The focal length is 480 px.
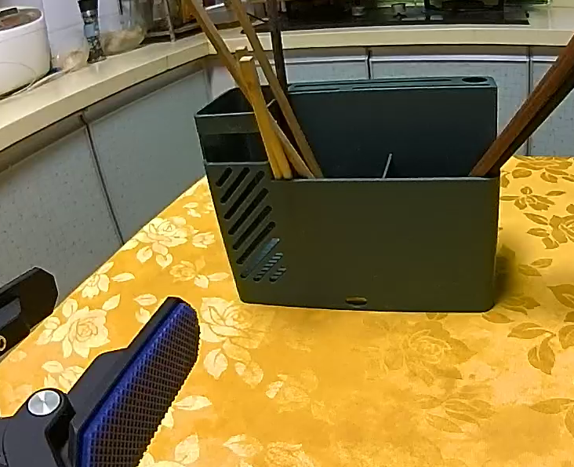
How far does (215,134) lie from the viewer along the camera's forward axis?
1.101 ft

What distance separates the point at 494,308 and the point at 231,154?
228 mm

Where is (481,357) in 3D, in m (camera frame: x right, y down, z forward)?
(0.129, 0.089, 0.306)

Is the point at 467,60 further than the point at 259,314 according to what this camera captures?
Yes

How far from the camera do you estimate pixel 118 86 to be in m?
0.940

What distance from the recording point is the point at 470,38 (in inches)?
35.95

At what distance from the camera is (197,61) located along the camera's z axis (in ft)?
3.895

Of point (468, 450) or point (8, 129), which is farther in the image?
point (8, 129)

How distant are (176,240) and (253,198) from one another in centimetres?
20.3

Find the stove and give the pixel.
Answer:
[474,13]

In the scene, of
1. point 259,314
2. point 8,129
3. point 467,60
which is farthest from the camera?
point 467,60

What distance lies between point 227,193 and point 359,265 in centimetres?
11.1

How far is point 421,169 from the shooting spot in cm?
34.2

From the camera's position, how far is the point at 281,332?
37.1 centimetres

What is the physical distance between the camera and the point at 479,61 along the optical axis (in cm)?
93.1

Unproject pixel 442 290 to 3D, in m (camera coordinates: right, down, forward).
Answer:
(0.113, 0.044, 0.344)

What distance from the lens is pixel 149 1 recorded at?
1324 mm

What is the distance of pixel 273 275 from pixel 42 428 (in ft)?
1.043
